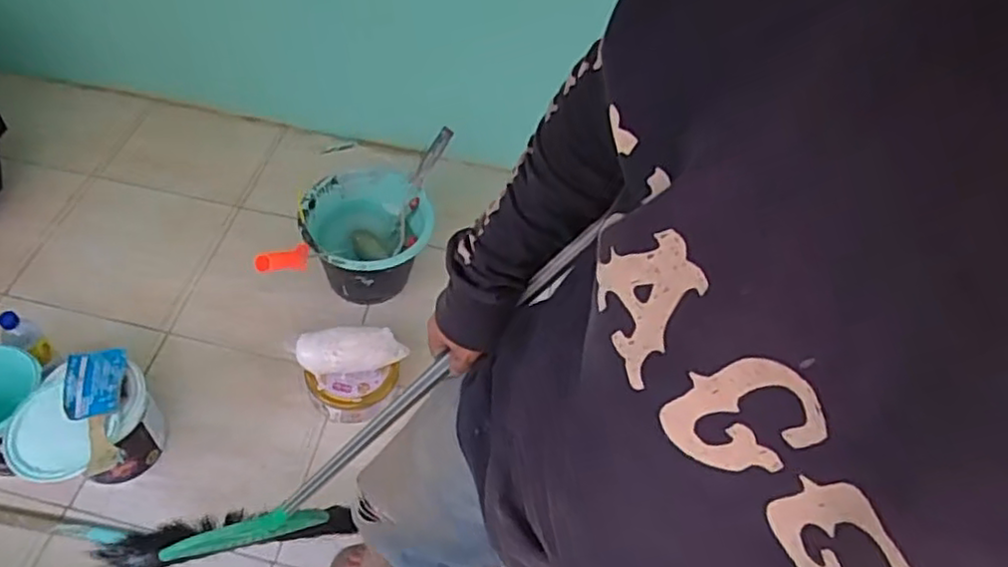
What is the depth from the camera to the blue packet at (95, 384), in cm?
113.2
